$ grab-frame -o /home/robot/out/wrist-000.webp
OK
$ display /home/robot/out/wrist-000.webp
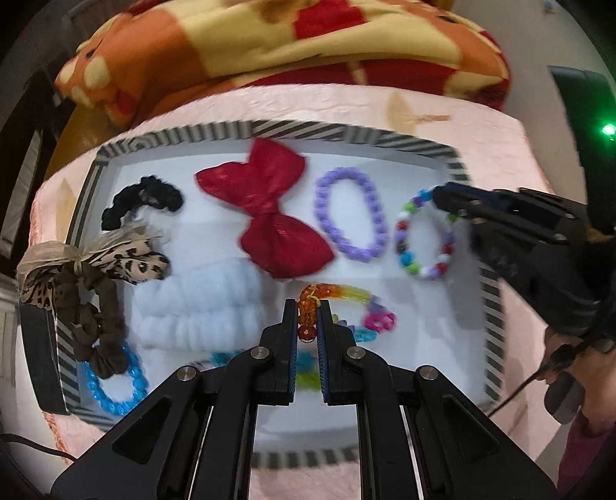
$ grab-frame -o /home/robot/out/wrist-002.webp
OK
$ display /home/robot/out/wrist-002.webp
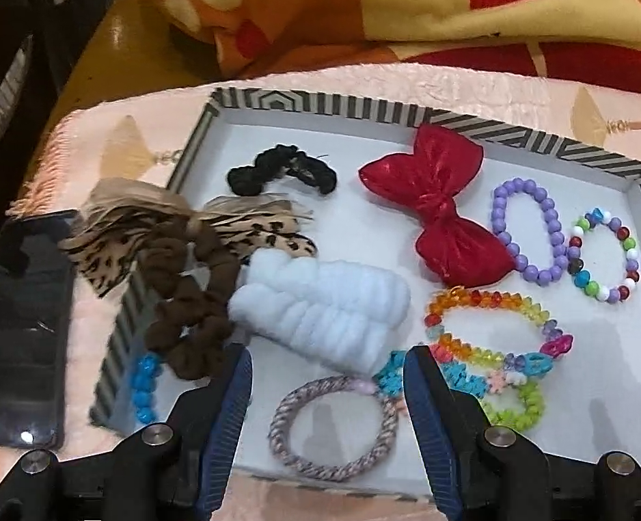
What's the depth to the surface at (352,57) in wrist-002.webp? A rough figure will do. 30 centimetres
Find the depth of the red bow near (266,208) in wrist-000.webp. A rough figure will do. 14 centimetres
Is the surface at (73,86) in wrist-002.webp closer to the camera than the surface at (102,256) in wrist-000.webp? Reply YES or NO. NO
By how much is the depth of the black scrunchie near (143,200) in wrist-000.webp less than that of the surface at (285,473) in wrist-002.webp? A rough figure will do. 5 centimetres
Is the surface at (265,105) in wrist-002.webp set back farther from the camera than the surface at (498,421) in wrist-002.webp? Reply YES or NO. YES
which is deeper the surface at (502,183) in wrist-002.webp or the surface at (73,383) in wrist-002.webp the surface at (502,183) in wrist-002.webp
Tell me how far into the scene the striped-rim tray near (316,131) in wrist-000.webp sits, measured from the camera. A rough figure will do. 17 centimetres
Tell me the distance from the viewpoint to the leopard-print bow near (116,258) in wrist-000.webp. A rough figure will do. 12 centimetres
